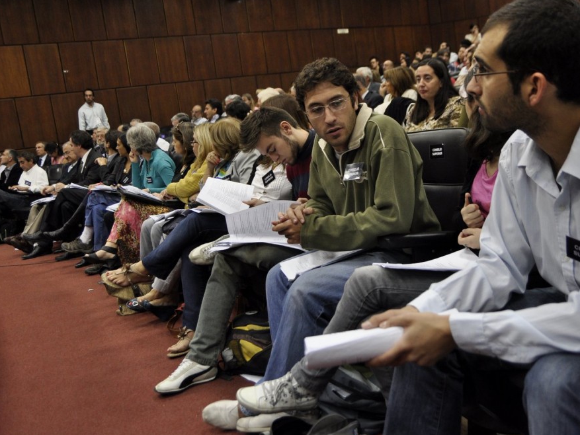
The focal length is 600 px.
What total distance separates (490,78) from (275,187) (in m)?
1.66

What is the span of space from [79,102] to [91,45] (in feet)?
3.13

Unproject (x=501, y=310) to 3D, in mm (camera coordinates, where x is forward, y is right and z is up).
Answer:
(1231, 439, -193)

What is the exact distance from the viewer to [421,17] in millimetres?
13364

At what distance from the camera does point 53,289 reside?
4.45 m

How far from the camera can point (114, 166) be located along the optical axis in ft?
19.0

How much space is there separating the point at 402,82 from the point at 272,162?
8.29 ft

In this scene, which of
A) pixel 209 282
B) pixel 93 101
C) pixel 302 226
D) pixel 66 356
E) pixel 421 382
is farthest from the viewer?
pixel 93 101

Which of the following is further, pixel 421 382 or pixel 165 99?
pixel 165 99

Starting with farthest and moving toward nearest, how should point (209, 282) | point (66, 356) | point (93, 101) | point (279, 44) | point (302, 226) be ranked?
point (279, 44)
point (93, 101)
point (66, 356)
point (209, 282)
point (302, 226)

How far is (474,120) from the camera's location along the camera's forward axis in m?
1.78

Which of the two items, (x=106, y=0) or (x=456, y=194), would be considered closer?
(x=456, y=194)

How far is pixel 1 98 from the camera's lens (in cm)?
942

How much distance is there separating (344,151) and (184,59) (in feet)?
30.6

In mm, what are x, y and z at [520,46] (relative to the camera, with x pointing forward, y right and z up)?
(1063, 413, 306)

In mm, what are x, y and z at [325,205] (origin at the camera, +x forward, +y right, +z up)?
(2122, 124, 43)

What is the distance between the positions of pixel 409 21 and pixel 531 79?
512 inches

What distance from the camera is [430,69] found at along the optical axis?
368cm

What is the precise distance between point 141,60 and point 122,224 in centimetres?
713

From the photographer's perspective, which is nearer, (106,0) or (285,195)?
(285,195)

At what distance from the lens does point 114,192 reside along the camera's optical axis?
16.8 ft

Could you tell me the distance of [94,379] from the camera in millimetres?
2609

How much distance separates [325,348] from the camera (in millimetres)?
990
